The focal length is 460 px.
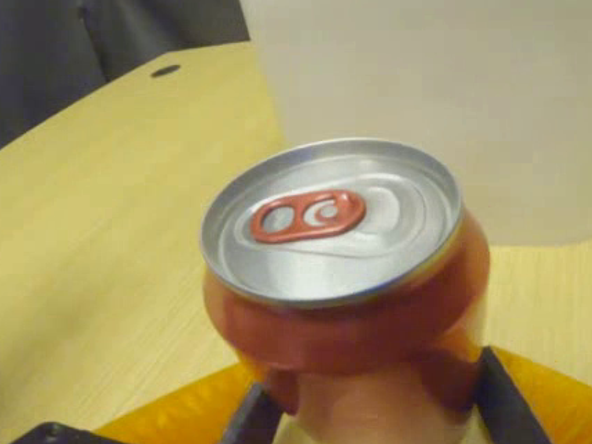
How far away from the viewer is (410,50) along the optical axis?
0.503ft

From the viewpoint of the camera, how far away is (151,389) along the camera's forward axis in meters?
0.183

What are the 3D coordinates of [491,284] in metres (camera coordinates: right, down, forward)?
(0.086, 0.034, 0.181)

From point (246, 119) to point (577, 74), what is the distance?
1.058 ft

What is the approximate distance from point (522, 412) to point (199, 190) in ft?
0.904

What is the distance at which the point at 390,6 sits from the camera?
0.470ft

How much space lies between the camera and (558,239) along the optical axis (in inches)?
7.24

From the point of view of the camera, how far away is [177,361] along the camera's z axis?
0.636ft

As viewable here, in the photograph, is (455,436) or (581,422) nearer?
(581,422)

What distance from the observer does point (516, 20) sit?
12.6 centimetres

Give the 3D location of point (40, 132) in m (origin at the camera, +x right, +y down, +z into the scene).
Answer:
(-0.427, -0.144, 0.621)

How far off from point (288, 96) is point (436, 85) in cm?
7.0

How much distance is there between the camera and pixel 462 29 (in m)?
0.138

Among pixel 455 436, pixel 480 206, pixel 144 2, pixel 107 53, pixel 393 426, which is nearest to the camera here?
pixel 393 426

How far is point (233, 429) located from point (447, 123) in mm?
149

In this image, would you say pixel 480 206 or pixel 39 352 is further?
pixel 39 352

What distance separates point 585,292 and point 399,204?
0.129 meters

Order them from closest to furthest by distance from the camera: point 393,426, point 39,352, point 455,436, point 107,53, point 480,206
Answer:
1. point 393,426
2. point 455,436
3. point 480,206
4. point 39,352
5. point 107,53

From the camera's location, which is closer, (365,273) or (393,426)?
(365,273)

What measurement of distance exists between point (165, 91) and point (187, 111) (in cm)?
13.3

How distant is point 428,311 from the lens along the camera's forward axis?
0.256 feet

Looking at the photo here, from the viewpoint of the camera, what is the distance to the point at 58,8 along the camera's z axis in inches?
31.89

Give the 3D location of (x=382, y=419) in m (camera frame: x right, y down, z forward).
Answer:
(0.018, 0.055, 0.095)
